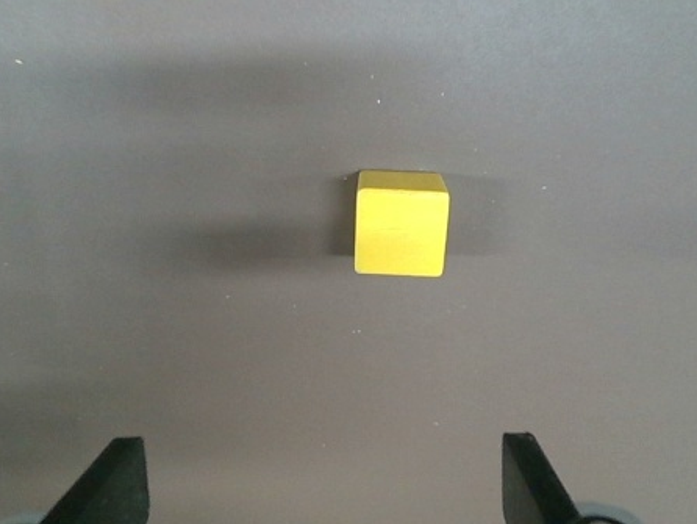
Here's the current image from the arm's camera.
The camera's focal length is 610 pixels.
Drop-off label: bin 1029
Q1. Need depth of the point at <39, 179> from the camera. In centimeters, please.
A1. 38.2

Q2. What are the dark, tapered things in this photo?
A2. They look like the two fingers of the gripper.

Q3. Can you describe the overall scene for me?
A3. The camera looks down on a plain grey surface dotted with small pale specks. A single object rests on it, casting soft shadows to either side. Two dark gripper fingers reach in from the bottom edge.

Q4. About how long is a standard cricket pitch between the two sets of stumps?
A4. About 20 metres (22 yards)

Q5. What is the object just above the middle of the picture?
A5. A yellow block

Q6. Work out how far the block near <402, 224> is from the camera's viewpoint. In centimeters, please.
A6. 33.2

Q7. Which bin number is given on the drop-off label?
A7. The drop-off label gives bin 1029.

